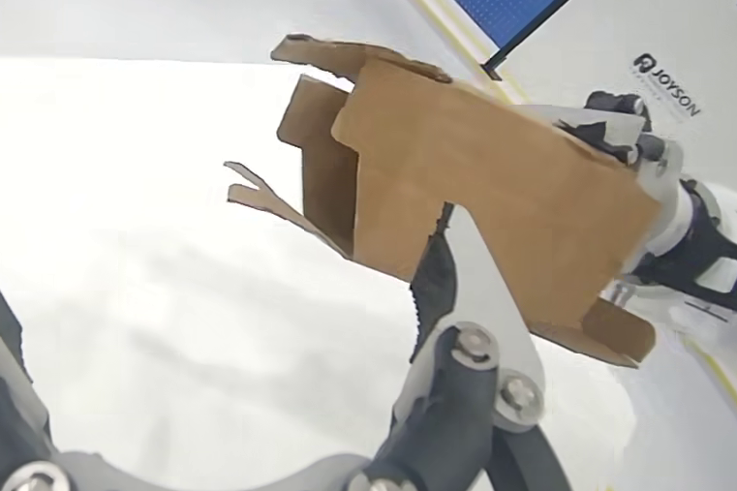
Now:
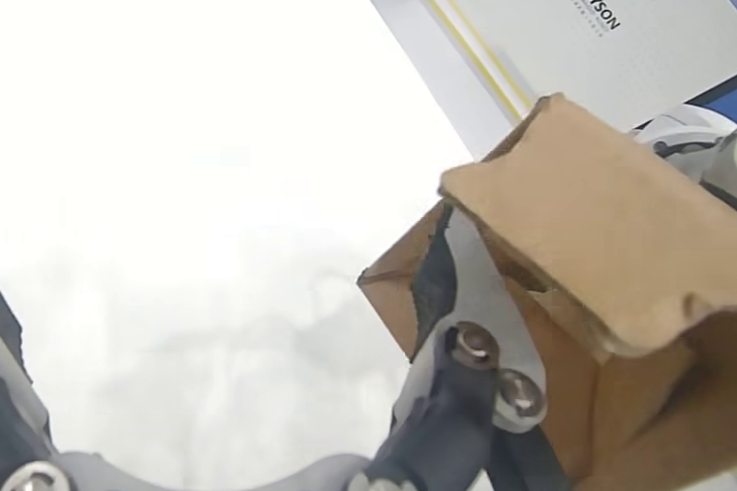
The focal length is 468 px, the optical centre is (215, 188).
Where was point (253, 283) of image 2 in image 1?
[283, 353]
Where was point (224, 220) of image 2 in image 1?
[258, 290]
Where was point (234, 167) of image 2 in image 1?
[272, 241]
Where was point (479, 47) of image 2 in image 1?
hidden
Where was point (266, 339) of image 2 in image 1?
[293, 410]
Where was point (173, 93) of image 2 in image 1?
[219, 172]
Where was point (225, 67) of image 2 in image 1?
[269, 150]
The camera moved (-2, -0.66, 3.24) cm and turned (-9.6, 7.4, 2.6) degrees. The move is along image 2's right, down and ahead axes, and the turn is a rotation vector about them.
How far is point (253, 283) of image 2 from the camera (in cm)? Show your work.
In image 1: (283, 353)
Lens distortion: small
Without the rotation = (283, 353) rotated by (9.6, -7.4, -2.6) degrees = (226, 266)
Parallax in x = 226 - 253 = -27 px
Pixels from centre = 226 - 215 = 11 px
Depth = (focal length * move right - pixels from centre * move ahead) / parallax = (468 * (-2) - 11 * 3.24) / (-27) = (-936 - 35.64) / (-27) = -971.64 / (-27) = 36.0 cm
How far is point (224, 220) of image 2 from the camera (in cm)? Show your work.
In image 1: (258, 290)
Lens distortion: small
Without the rotation = (258, 290) rotated by (9.6, -7.4, -2.6) degrees = (200, 209)
Parallax in x = 200 - 224 = -24 px
Pixels from centre = 200 - 215 = -15 px
Depth = (focal length * move right - pixels from centre * move ahead) / parallax = (468 * (-2) - (-15) * 3.24) / (-24) = (-936 - (-48.6)) / (-24) = -887.4 / (-24) = 37.0 cm
